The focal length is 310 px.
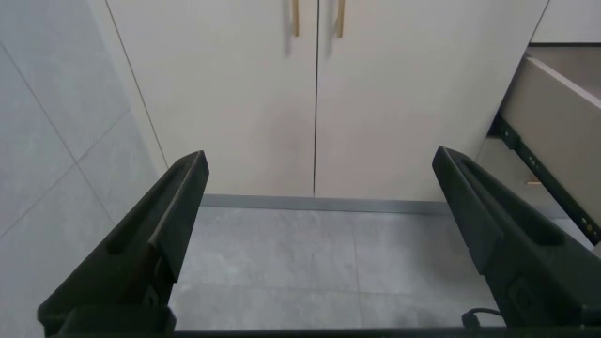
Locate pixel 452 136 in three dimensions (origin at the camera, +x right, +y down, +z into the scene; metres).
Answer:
(0.362, -0.089, 0.716)

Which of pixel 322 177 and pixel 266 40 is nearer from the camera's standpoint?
pixel 266 40

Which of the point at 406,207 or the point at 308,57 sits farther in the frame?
the point at 406,207

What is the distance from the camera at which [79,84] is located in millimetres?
535

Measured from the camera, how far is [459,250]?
863mm

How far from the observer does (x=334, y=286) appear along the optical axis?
0.777m

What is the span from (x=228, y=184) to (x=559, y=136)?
2.419 feet

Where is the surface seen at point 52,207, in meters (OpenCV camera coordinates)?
(-0.406, 0.056, 0.486)

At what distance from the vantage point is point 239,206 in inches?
39.03

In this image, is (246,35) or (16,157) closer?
(16,157)

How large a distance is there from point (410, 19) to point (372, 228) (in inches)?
23.17

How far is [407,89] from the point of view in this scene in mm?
639

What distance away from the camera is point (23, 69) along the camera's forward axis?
1.416ft

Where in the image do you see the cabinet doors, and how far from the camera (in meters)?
(309, 85), 0.643 meters

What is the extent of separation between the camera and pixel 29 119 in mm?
442

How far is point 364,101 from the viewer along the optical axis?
663mm

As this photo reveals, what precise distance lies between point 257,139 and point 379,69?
0.323 metres

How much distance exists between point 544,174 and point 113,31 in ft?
2.815
